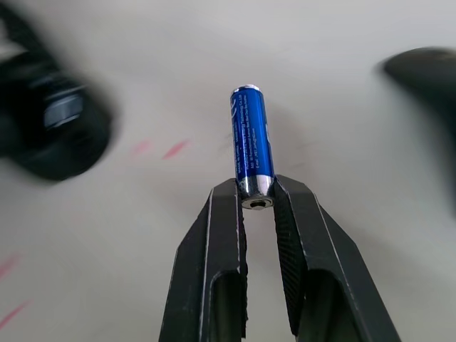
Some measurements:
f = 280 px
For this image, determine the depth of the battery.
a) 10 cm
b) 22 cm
a
